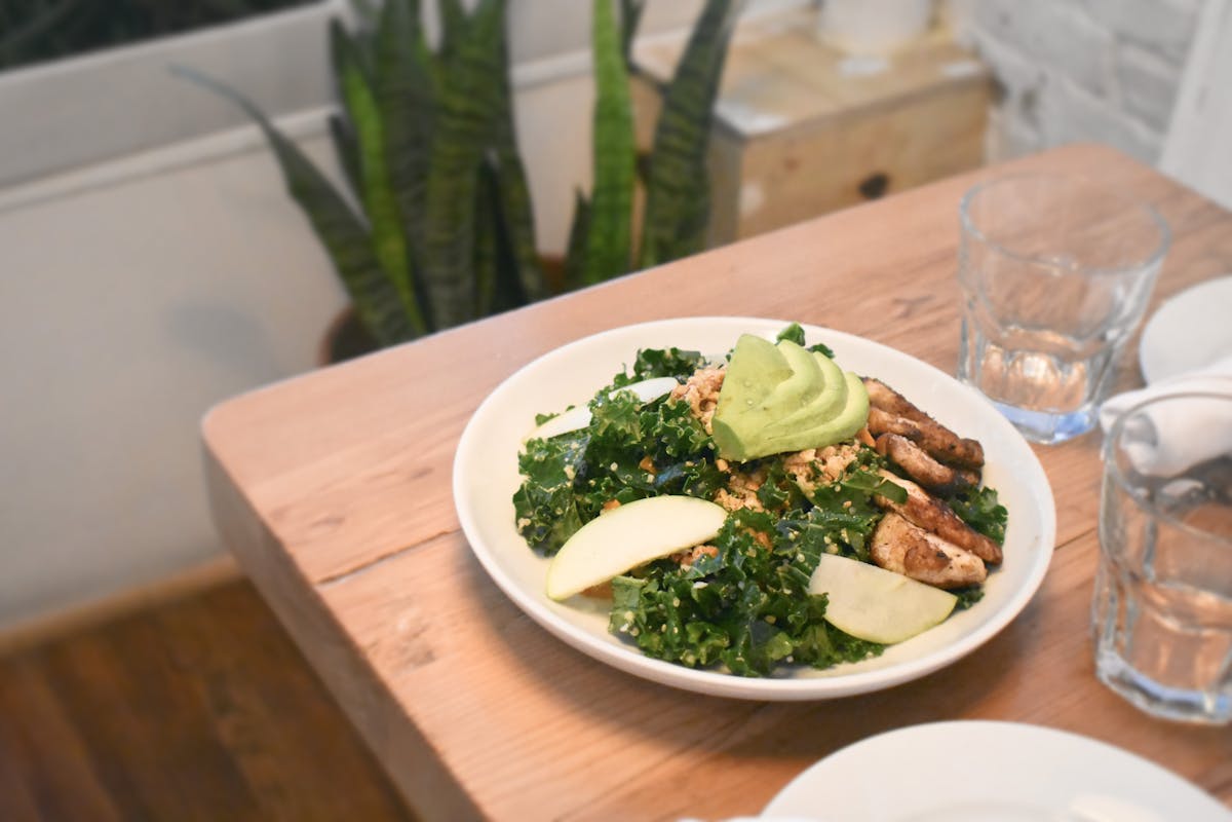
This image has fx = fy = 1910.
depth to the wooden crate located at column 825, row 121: 154 cm
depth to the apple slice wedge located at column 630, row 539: 76 cm
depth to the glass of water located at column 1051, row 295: 89 cm
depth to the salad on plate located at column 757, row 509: 78 cm
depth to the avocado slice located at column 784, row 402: 79 cm
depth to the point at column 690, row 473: 79 cm
